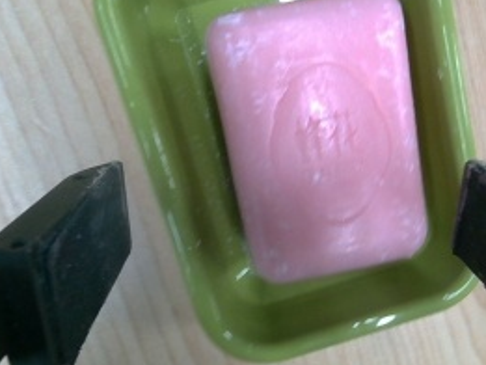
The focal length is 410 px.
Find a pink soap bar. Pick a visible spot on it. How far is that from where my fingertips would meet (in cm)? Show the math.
Where the fingertips would meet: at (301, 194), depth ≈ 11.2 cm
Pink soap bar: at (310, 69), depth ≈ 9.8 cm
Ahead = object depth - fingertip depth = 9.8 - 11.2 = -1.4 cm
Right of the fingertips ≈ 0.1 cm
Down from the fingertips ≈ -3.1 cm
Total distance = √(ahead² + right² + down²) = √((-1.4)² + 0.1² + (-3.1)²) = 3.4 cm
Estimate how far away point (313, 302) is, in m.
0.131
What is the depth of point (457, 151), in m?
0.111
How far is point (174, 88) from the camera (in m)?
0.120
